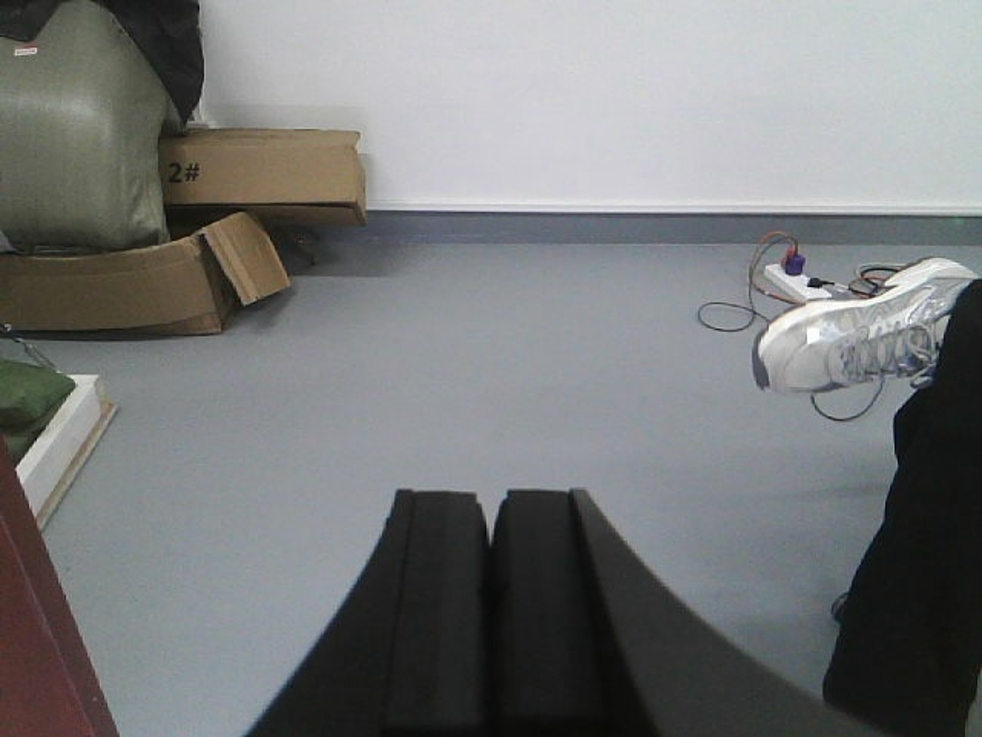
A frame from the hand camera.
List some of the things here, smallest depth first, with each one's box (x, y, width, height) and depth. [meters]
- white sneaker: [752, 258, 225, 135]; 0.840 m
- white box: [17, 375, 100, 153]; 1.380 m
- green bag: [0, 0, 169, 253]; 1.679 m
- brown cardboard box: [0, 213, 290, 122]; 1.822 m
- brown cardboard box: [160, 129, 207, 95]; 1.977 m
- white power strip: [764, 264, 68, 37]; 2.133 m

